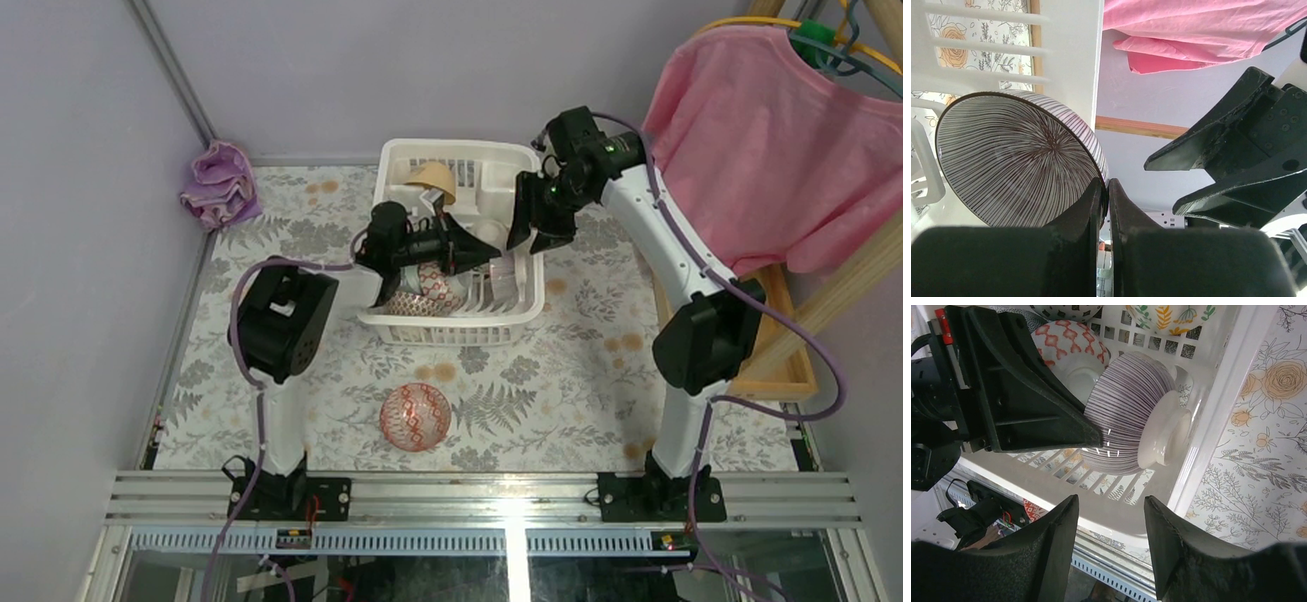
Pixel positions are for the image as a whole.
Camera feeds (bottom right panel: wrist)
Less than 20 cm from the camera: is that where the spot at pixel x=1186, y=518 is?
No

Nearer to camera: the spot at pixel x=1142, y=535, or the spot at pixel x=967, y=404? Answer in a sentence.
The spot at pixel x=967, y=404 is nearer.

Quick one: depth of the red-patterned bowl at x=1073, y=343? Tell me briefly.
About 24.3 cm.

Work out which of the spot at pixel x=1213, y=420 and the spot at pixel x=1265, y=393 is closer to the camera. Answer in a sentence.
I'd say the spot at pixel x=1213, y=420.

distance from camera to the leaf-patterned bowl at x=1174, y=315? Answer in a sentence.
I'd estimate 22.7 cm.

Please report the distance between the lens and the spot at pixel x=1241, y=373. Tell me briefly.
Roughly 13.9 cm.

